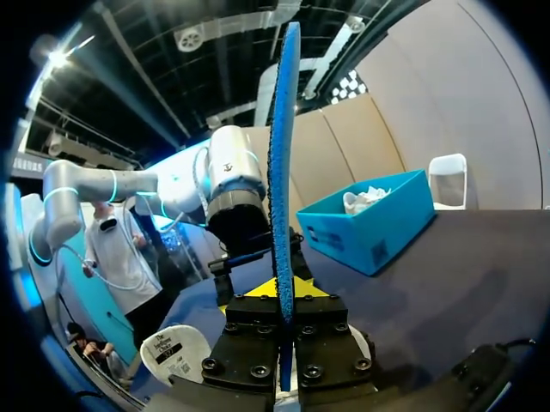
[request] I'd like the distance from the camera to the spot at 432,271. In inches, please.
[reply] 9.4 inches.
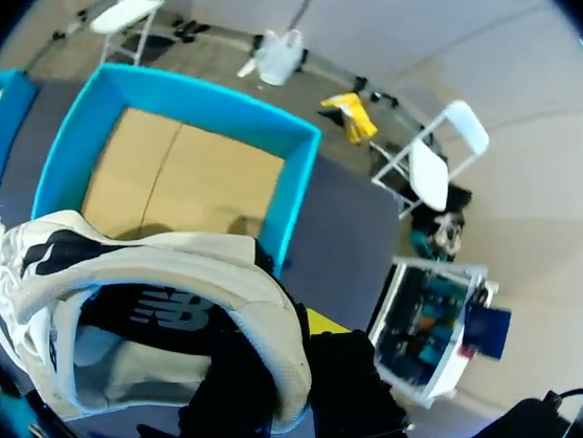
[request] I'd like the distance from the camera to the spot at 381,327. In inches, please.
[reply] 51.0 inches.
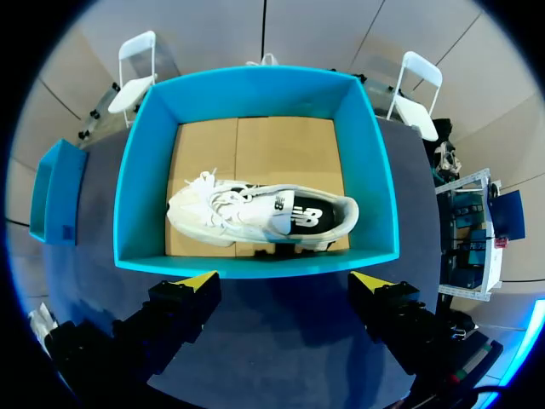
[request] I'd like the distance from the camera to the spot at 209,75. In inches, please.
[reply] 8.4 inches.
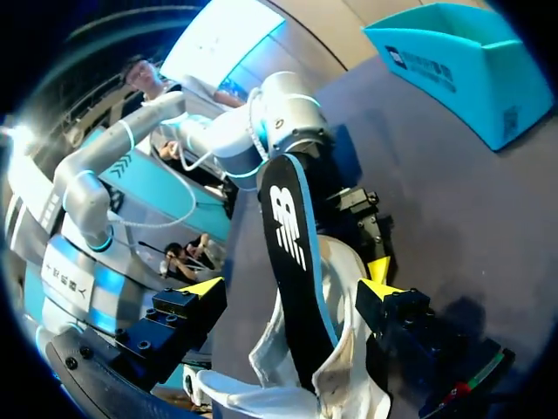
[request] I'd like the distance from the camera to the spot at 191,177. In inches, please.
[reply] 97.0 inches.
